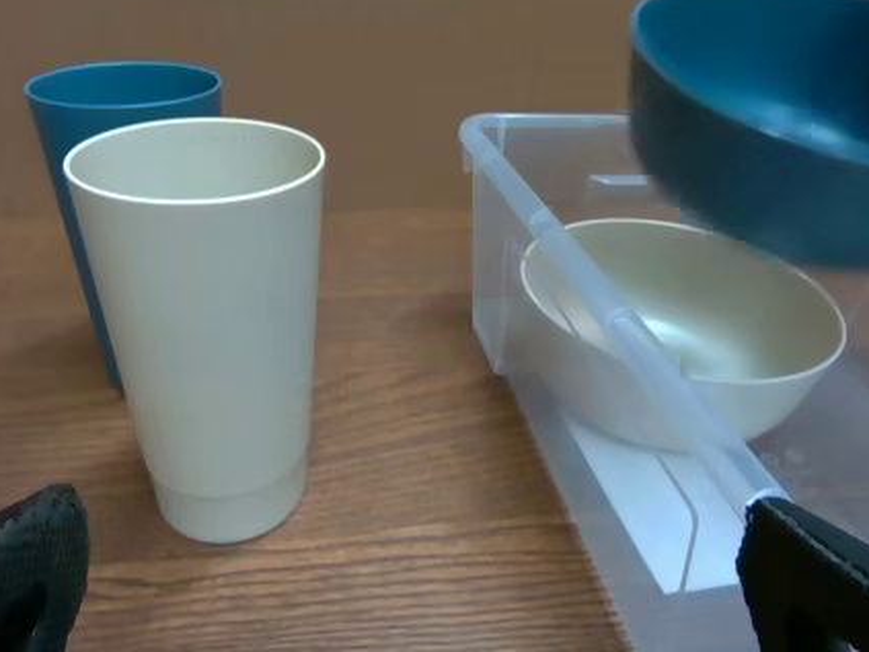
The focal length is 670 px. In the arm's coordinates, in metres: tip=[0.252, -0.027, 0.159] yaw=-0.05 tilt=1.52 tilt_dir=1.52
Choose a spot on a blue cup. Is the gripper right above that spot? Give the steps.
Blue cup: pixel (77, 116)
Where the gripper would land: below the picture
Offset right in the picture: about -0.148 m
Offset up in the picture: about 0.220 m
Picture right, in the arm's axes = (cos(yaw), sin(yaw)) = (cos(-0.05), sin(-0.05)) = (0.999, -0.050)
Picture up, in the arm's axes = (-sin(yaw), cos(yaw)) = (0.050, 0.999)
Move = offset right * picture right + offset up * picture up = -0.148 * (0.999, -0.050) + 0.220 * (0.050, 0.999) = (-0.137, 0.227) m
Goal = tip + move = (0.252, -0.027) + (-0.137, 0.227) = (0.115, 0.200) m
Distance to move = sqrt((-0.137)^2 + 0.227^2) = 0.265 m
Lined up (within 0.02 m)? 0.265 >= 0.02, so no
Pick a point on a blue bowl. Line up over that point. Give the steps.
Blue bowl: pixel (794, 73)
Where the gripper would land: below the picture
Offset right in the picture: about 0.192 m
Offset up in the picture: about 0.285 m
Picture right, in the arm's axes = (cos(yaw), sin(yaw)) = (cos(-0.05), sin(-0.05)) = (0.999, -0.050)
Picture up, in the arm's axes = (-sin(yaw), cos(yaw)) = (0.050, 0.999)
Move = offset right * picture right + offset up * picture up = 0.192 * (0.999, -0.050) + 0.285 * (0.050, 0.999) = (0.206, 0.275) m
Goal = tip + move = (0.252, -0.027) + (0.206, 0.275) = (0.458, 0.248) m
Distance to move = sqrt(0.206^2 + 0.275^2) = 0.344 m
Lined up to begin with (within 0.02 m)? 0.344 >= 0.02, so no
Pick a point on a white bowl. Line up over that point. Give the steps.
White bowl: pixel (738, 313)
Where the gripper would land: below the picture
Offset right in the picture: about 0.201 m
Offset up in the picture: about 0.278 m
Picture right, in the arm's axes = (cos(yaw), sin(yaw)) = (cos(-0.05), sin(-0.05)) = (0.999, -0.050)
Picture up, in the arm's axes = (-sin(yaw), cos(yaw)) = (0.050, 0.999)
Move = offset right * picture right + offset up * picture up = 0.201 * (0.999, -0.050) + 0.278 * (0.050, 0.999) = (0.215, 0.268) m
Goal = tip + move = (0.252, -0.027) + (0.215, 0.268) = (0.467, 0.241) m
Distance to move = sqrt(0.215^2 + 0.268^2) = 0.344 m
Lined up to begin with (within 0.02 m)? 0.344 >= 0.02, so no
